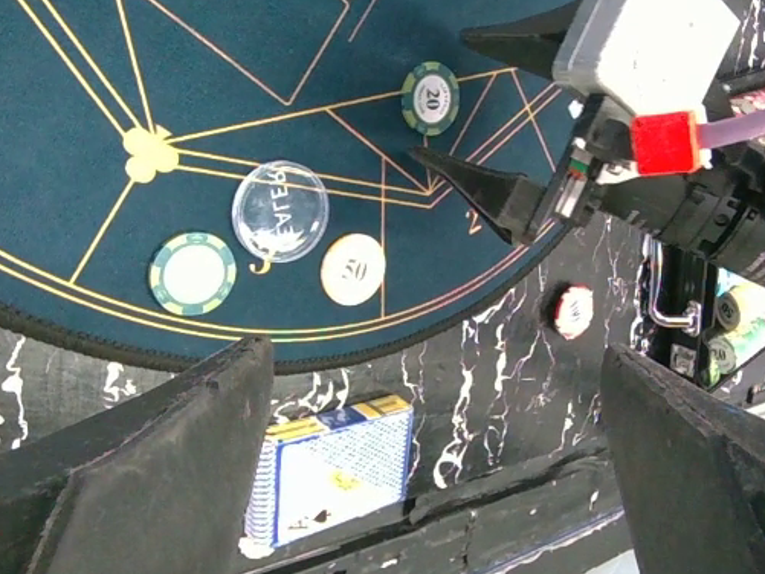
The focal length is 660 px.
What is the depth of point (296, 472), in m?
0.357
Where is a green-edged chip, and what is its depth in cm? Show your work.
Position in the image: (190, 275)
Edges: (148, 274), (237, 274)
Size in the image = 237 - 148 = 89 px
Physical size ≈ 4.0 cm
Distance from the camera = focal length × physical size / size in the image = 660 × 4.0 / 89 = 29.7 cm
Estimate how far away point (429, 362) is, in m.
0.431
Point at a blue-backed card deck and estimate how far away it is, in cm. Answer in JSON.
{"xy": [329, 470], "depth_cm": 37.2}
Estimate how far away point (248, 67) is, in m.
0.300
